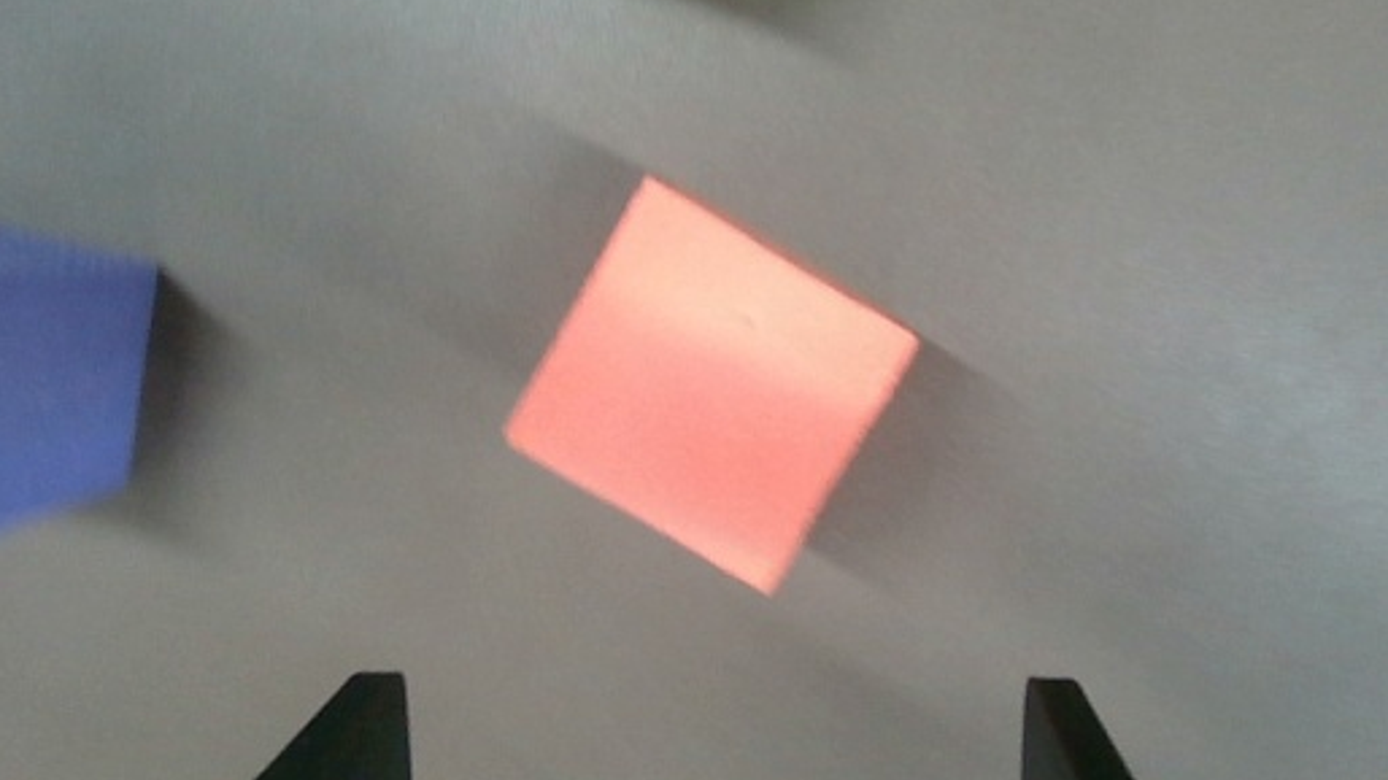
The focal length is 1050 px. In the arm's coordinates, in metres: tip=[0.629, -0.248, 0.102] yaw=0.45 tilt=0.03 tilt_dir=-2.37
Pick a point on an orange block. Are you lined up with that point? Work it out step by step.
Orange block: pixel (708, 390)
Spot straight below the gripper: (752, 541)
Error right in the picture ~ -0.005 m
Error up in the picture ~ 0.048 m
Picture right, in the arm's axes = (cos(yaw), sin(yaw)) = (cos(0.45), sin(0.45)) = (0.900, 0.435)
Picture up, in the arm's axes = (-sin(yaw), cos(yaw)) = (-0.435, 0.900)
Move = error right * picture right + error up * picture up = -0.005 * (0.900, 0.435) + 0.048 * (-0.435, 0.900) = (-0.025, 0.041) m
New position = tip + move = (0.629, -0.248) + (-0.025, 0.041) = (0.604, -0.207) m
Distance to move = sqrt((-0.025)**2 + 0.041**2) = 0.048 m
Lined up (within 0.02 m)? 0.048 >= 0.02, so no
